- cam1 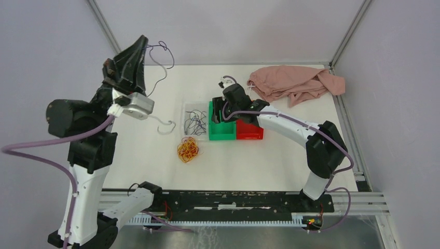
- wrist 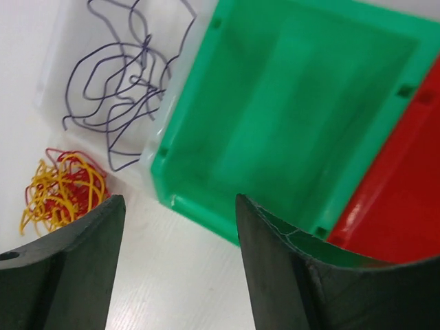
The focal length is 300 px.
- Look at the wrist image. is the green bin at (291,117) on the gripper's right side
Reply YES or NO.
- YES.
